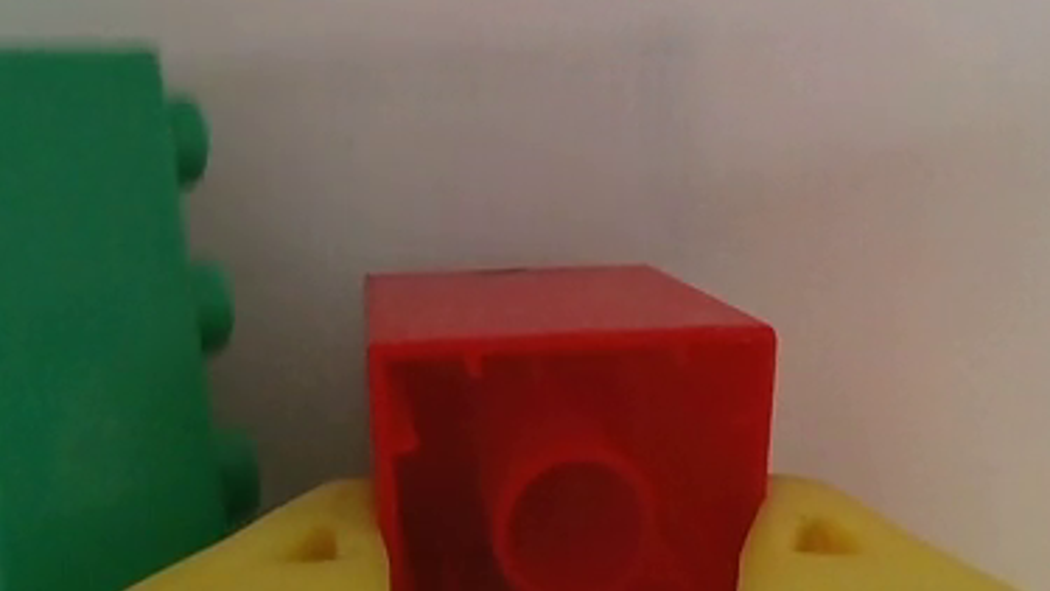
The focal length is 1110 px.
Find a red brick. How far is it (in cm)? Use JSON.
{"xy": [550, 429], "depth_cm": 8.2}
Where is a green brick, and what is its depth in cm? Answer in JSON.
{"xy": [32, 373], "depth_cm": 8.4}
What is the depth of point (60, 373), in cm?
8.5
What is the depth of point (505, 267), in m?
0.126
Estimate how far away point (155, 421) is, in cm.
8.8
